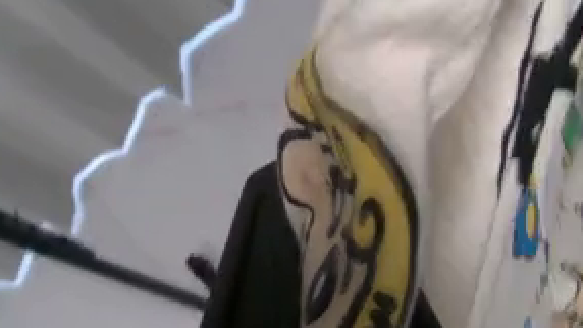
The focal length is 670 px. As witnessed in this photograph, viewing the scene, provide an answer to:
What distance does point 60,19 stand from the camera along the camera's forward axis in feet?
4.341

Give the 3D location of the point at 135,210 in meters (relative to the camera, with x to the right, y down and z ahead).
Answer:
(-0.362, 0.110, 1.508)

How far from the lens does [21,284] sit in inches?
61.70

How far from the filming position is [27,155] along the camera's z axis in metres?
1.462

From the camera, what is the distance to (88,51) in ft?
4.653

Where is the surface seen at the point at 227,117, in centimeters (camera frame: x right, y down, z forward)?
(-14.6, -10.3, 149.4)

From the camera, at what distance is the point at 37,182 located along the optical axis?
59.05 inches

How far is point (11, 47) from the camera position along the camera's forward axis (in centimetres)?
129.4

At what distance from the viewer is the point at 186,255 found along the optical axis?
54.77 inches

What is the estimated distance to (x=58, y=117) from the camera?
1.451 m

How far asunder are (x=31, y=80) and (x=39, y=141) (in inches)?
6.56

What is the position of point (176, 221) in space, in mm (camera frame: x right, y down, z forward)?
(-255, 128, 1444)

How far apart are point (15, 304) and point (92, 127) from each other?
479mm

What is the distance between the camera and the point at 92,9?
135.9cm
